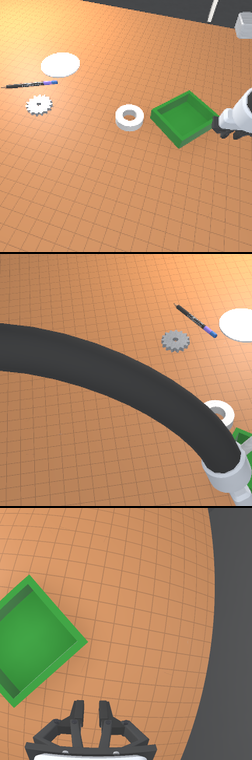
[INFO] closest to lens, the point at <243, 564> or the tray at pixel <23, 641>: The tray at pixel <23, 641>.
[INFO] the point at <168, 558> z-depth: 0.248 meters.
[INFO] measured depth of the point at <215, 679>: 0.399 meters.
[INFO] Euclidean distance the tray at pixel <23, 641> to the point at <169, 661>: 0.190 meters.
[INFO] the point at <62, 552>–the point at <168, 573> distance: 0.149 meters.
